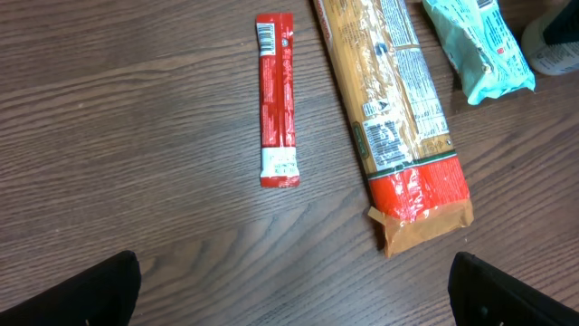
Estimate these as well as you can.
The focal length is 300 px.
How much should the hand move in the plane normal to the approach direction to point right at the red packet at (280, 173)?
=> 0.8 centimetres left, 4.5 centimetres down
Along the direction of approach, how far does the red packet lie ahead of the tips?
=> 15.1 centimetres
